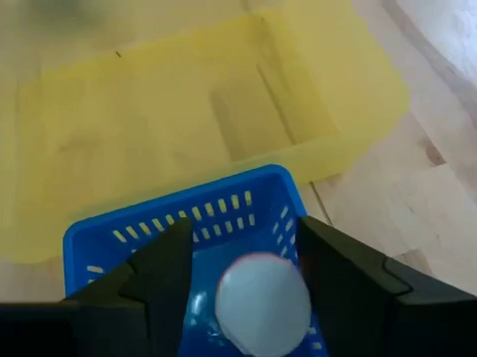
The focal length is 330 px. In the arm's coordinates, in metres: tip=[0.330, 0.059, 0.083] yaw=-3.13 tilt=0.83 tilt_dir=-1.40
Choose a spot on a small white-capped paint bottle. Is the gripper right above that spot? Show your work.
Small white-capped paint bottle: pixel (264, 301)
Where the gripper would land: (266, 278)
Error right in the image ≈ 0.003 m
Error up in the image ≈ -0.022 m
Image right, in the arm's axes = (cos(yaw), sin(yaw)) = (cos(-3.13), sin(-3.13)) = (-1.000, -0.012)
Image up, in the arm's axes = (-sin(yaw), cos(yaw)) = (0.012, -1.000)
Move = error right · image right + error up · image up = 0.003 · (-1.000, -0.012) + (-0.022) · (0.012, -1.000) = (-0.003, 0.022) m
Goal = tip + move = (0.330, 0.059) + (-0.003, 0.022) = (0.327, 0.081) m
Distance to move = √((-0.003)² + 0.022²) = 0.022 m
Lined up (within 0.02 m)? 0.022 ≥ 0.02, so no
